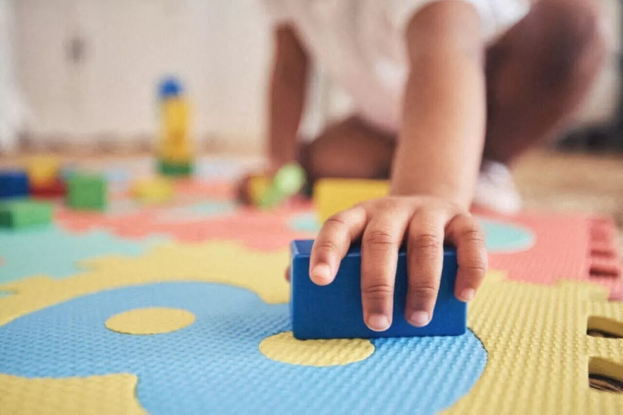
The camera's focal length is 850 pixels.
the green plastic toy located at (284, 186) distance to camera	29.0 inches
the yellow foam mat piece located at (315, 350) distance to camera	16.2 inches
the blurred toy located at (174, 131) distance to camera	37.8 inches
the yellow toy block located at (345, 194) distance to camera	24.2 inches
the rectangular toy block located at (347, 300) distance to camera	16.4 inches
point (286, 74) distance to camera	31.9 inches
